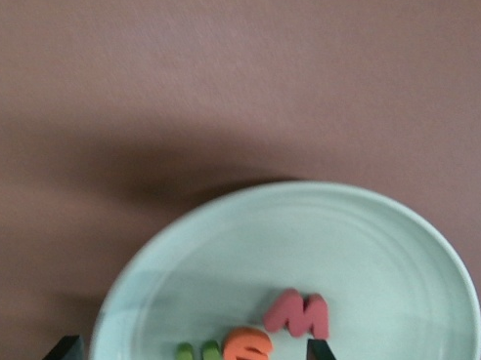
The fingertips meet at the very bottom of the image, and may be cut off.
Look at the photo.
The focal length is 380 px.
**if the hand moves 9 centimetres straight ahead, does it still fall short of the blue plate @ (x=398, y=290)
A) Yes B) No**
B

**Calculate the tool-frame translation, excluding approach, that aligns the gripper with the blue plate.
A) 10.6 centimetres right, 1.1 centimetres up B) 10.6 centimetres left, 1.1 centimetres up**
A

